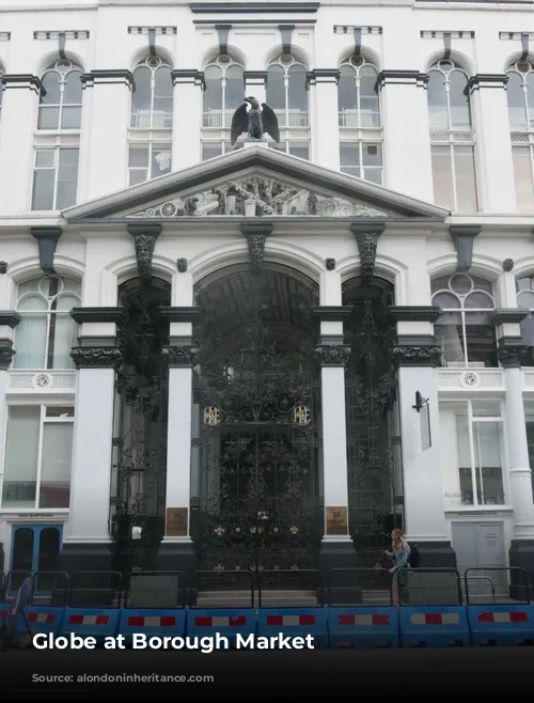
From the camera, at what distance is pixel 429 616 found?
13.4 metres

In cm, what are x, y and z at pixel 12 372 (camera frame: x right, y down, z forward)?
(-704, 58, 2153)

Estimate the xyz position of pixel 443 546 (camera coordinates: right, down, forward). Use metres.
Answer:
(4.38, 4.83, 19.31)

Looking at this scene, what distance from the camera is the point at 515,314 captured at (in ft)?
70.5

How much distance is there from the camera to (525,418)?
21.9 metres

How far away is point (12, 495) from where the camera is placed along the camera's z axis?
2103 centimetres

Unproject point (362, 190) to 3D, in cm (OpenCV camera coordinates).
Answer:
(259, -436, 2114)

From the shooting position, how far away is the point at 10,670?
1104cm

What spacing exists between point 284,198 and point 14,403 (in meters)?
9.34

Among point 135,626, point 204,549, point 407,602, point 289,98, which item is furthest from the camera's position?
point 289,98

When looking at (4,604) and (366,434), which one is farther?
(366,434)

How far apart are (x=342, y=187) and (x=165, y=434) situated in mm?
8846

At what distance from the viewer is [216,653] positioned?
40.3ft

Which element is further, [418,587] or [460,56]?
[460,56]

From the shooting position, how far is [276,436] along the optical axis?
71.6 feet

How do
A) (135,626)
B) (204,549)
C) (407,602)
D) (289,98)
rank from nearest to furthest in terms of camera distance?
(135,626)
(407,602)
(204,549)
(289,98)

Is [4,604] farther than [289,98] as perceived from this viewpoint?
No

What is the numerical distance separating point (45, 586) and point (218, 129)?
45.2ft

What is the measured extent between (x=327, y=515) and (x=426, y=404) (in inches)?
147

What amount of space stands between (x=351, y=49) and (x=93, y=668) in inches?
773

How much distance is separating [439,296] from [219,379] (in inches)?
267

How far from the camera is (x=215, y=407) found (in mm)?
20609

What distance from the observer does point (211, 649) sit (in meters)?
12.7
